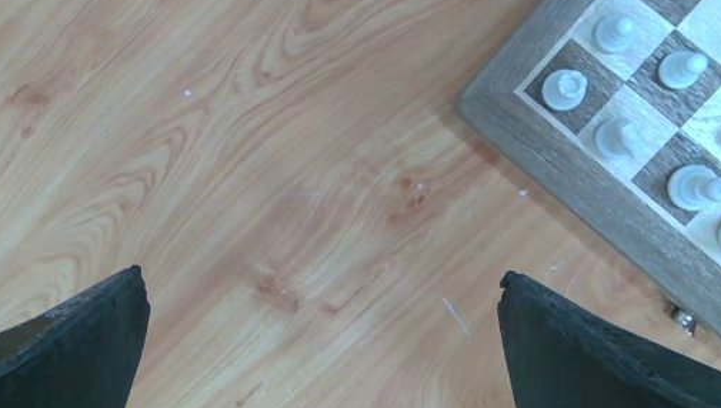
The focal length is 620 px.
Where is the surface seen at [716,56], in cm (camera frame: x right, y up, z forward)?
(15.0, 6.3, 26.9)

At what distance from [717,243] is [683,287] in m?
0.024

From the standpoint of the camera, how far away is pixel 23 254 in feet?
1.162

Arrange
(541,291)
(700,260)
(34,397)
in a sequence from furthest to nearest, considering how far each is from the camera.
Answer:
(700,260) → (541,291) → (34,397)

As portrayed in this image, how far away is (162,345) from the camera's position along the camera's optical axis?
13.59 inches

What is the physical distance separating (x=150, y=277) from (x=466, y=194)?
0.180m

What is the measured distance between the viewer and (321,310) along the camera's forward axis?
1.081ft

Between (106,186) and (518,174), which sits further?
(106,186)

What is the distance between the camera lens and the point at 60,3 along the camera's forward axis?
0.339m

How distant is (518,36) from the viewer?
0.280 meters

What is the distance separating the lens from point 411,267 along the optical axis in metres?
0.321

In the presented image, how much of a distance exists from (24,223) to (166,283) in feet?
0.312

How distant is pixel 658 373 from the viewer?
9.0 cm

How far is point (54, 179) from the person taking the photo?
347 mm

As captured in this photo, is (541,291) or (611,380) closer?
(611,380)

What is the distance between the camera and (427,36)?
12.23 inches

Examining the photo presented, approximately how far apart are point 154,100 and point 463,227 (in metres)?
0.180

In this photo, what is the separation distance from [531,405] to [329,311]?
20.8cm

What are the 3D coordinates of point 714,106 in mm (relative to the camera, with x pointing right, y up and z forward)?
(150, 42, 270)

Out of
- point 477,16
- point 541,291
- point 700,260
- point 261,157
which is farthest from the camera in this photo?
point 261,157

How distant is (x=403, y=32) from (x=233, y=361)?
199 mm

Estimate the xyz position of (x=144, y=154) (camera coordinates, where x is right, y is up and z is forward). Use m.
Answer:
(-0.120, 0.027, 0.338)

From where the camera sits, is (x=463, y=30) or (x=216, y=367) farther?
(x=216, y=367)
